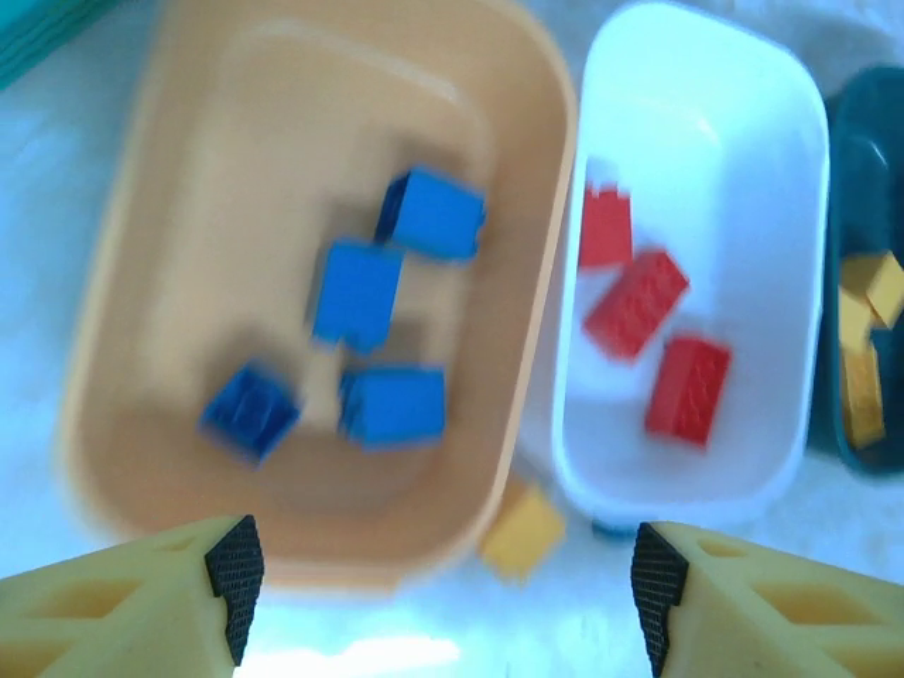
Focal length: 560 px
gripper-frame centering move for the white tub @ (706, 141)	right by 15.8 cm / up by 3.5 cm
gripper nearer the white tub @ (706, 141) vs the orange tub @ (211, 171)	the orange tub
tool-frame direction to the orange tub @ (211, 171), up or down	up
